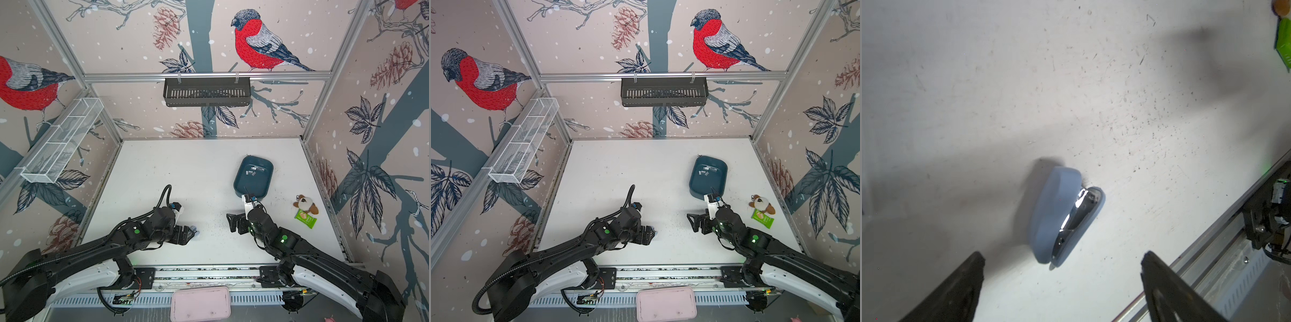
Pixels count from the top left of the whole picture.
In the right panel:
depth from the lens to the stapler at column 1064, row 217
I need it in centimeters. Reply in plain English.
In camera coordinates, the stapler at column 1064, row 217 has a depth of 11.8 cm.
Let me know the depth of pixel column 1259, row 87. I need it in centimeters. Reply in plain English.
The camera is separated from pixel column 1259, row 87 by 31.9 cm.
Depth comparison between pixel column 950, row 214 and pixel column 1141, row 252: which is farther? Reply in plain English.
Depth comparison of pixel column 950, row 214 and pixel column 1141, row 252: the farther is pixel column 1141, row 252.
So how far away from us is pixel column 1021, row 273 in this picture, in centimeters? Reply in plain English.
Pixel column 1021, row 273 sits 12.9 cm from the camera.
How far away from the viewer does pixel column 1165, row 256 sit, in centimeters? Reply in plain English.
In this image, the depth of pixel column 1165, row 256 is roughly 20.9 cm.
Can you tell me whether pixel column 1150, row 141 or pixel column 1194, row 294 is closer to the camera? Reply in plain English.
Comparing pixel column 1150, row 141 with pixel column 1194, row 294, the nearer to the camera is pixel column 1194, row 294.
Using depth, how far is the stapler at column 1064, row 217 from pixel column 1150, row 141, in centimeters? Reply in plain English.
The stapler at column 1064, row 217 and pixel column 1150, row 141 sit about 12.3 cm from each other.
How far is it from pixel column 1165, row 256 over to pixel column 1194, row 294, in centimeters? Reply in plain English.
The Euclidean distance from pixel column 1165, row 256 to pixel column 1194, row 294 measures 15.5 cm.
